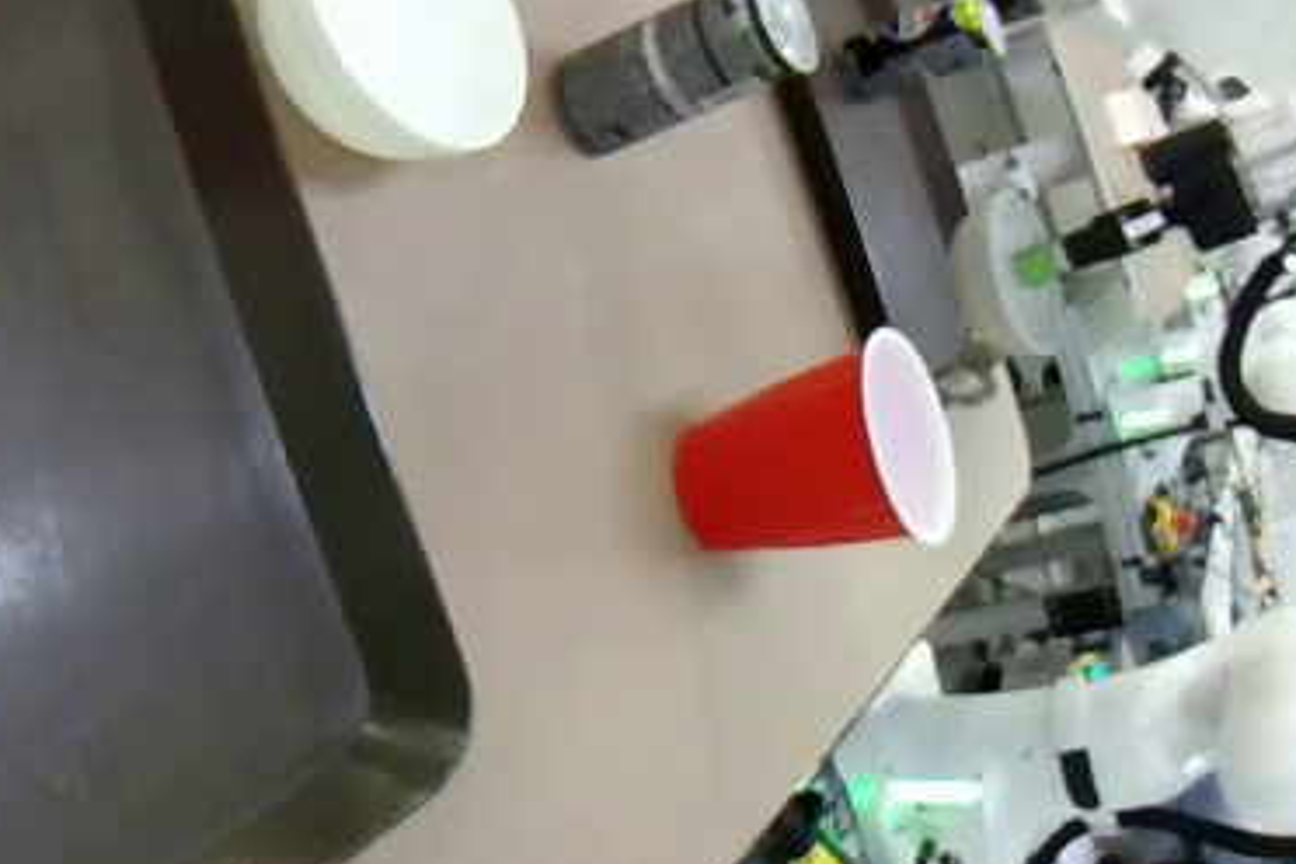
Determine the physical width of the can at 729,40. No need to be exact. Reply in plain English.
The can at 729,40 measures 5 centimetres across.
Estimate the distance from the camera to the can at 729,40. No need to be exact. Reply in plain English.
Looking through the camera, the can at 729,40 is about 51 centimetres away.
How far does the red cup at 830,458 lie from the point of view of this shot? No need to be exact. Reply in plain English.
The camera depth at the red cup at 830,458 is 52 centimetres.
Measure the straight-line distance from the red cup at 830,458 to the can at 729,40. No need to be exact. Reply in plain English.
The segment joining the red cup at 830,458 and the can at 729,40 has a length of 18 centimetres.
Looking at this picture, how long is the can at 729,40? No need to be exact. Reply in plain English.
The longest visible dimension of the can at 729,40 is 12 centimetres.
